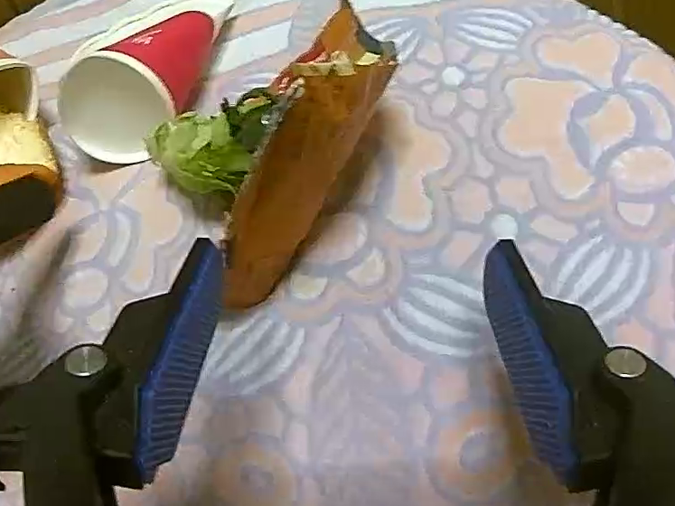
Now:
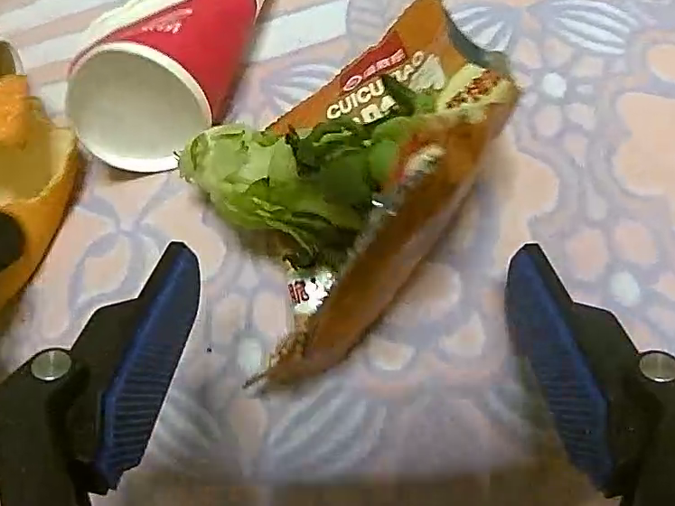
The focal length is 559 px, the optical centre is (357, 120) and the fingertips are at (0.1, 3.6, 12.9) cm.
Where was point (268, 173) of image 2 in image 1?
[210, 140]
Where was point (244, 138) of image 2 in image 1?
[196, 119]
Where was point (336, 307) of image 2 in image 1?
[258, 247]
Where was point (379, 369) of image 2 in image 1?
[298, 298]
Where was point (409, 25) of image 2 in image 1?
[330, 32]
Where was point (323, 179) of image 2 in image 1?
[247, 136]
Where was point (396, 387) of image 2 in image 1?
[312, 311]
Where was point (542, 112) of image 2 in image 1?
[440, 97]
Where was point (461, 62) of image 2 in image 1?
[362, 53]
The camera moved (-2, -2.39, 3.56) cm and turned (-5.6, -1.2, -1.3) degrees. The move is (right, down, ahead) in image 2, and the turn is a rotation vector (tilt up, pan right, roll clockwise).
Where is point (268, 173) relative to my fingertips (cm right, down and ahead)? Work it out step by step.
Match in image 1: (210, 140)
Lens distortion: small
Without the rotation = (210, 140) rotated by (5.6, 1.2, 1.3) degrees = (222, 82)
Disparity in y = 82 - 173 = -91 px
Pixels from centre = 82 - 120 = -38 px
Depth = (focal length × move down - pixels from centre × move ahead) / disparity = (559 × (-2.39) - (-38) × 3.56) / (-91) = (-1336.01 - (-135.28)) / (-91) = -1200.73 / (-91) = 13.2 cm
Right of the camera = (x - centre x) × depth / focal length = (268 - 357) × 13.2 / 559 = -2.1 cm
Down from the camera = (y - centre y) × depth / focal length = (173 - 120) × 13.2 / 559 = 1.3 cm
From the fingertips = (right, down, depth) - fingertips = (-2.1, 1.3, 13.2) - (0.1, 3.6, 12.9) = (-2.2, -2.3, 0.3) cm
Is that point where the fingertips would close? no
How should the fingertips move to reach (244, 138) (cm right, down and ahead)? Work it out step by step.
Match in image 1: (196, 119)
Lens distortion: small
Without the rotation = (196, 119) rotated by (5.6, 1.2, 1.3) degrees = (208, 61)
Disparity in y = 61 - 138 = -77 px
Pixels from centre = 61 - 120 = -59 px
Depth = (focal length × move down - pixels from centre × move ahead) / disparity = (559 × (-2.39) - (-59) × 3.56) / (-77) = (-1336.01 - (-210.04)) / (-77) = -1125.97 / (-77) = 14.6 cm
Right of the camera = (x - centre x) × depth / focal length = (244 - 357) × 14.6 / 559 = -3.0 cm
Down from the camera = (y - centre y) × depth / focal length = (138 - 120) × 14.6 / 559 = 0.5 cm
From the fingertips = (right, down, depth) - fingertips = (-3.0, 0.5, 14.6) - (0.1, 3.6, 12.9) = (-3.1, -3.1, 1.7) cm
Is that point where the fingertips would close? no
